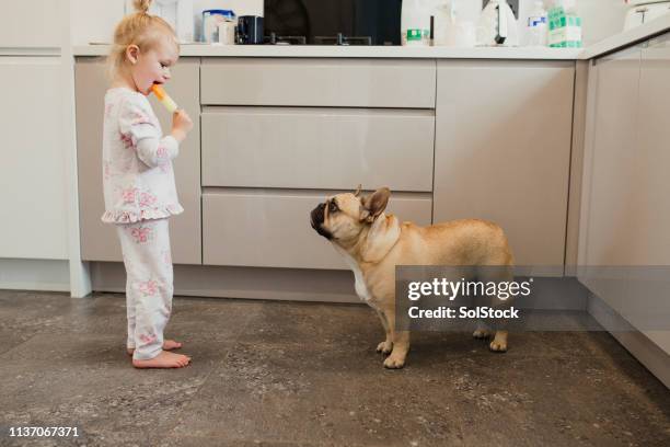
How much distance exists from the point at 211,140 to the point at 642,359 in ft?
5.68

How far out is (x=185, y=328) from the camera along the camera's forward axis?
2285 millimetres

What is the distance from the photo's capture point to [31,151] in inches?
103

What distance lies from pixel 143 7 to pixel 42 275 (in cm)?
144

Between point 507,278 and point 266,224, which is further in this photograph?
point 266,224

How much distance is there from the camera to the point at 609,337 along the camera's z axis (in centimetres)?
222

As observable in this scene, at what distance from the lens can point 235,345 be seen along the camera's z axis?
209cm

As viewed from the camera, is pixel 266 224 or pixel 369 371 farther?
pixel 266 224

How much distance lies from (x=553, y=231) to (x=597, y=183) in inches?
12.0

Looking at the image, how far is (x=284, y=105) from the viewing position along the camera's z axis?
252 centimetres

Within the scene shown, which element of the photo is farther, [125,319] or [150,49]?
[125,319]

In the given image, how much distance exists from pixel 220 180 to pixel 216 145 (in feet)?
0.46

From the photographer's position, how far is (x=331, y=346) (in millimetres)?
2092

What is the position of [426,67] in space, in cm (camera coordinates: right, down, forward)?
(35, -60, 244)

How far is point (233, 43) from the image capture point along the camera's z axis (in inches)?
118

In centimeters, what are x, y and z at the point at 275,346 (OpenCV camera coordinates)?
(-20, 40, 208)

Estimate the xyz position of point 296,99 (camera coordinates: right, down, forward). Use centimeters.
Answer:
(-15, -49, 250)

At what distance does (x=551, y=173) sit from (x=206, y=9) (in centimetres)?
183

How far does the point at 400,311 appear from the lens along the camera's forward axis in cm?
190

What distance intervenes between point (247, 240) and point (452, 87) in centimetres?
101

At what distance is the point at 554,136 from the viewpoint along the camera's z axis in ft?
7.95
